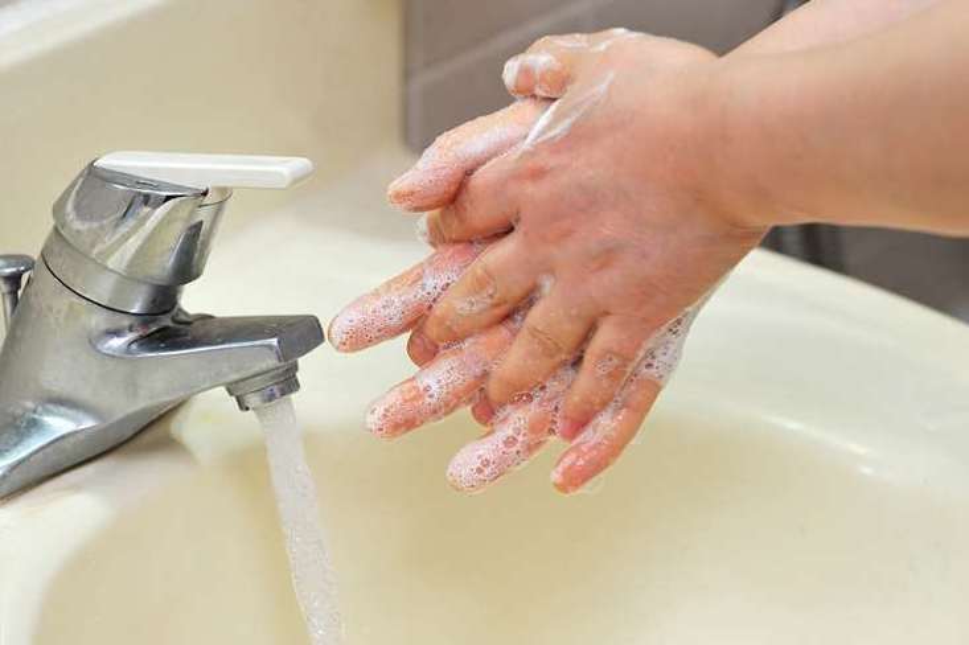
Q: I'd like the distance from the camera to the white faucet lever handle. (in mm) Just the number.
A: 833
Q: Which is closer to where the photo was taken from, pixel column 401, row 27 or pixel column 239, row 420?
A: pixel column 239, row 420
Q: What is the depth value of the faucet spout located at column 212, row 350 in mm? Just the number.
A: 878
